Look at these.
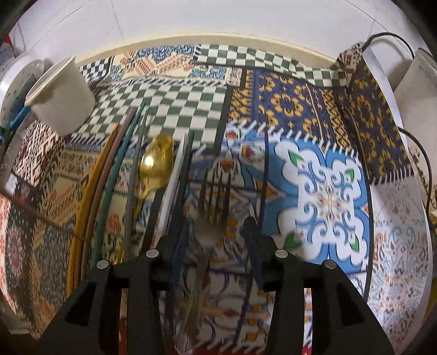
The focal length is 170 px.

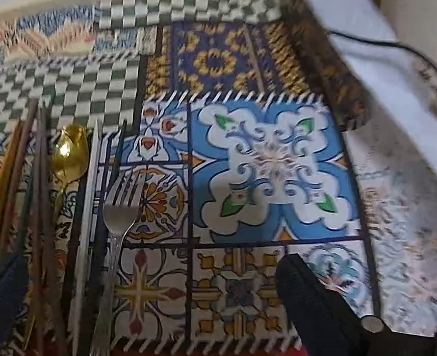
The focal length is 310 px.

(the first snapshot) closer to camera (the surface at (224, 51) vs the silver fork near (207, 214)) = silver fork near (207, 214)
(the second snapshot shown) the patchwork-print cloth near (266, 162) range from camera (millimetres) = 248
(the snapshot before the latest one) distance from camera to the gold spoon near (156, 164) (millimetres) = 129
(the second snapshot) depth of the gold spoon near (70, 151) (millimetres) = 226
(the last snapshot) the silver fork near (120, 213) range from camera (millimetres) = 221
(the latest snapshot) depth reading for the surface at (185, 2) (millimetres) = 339
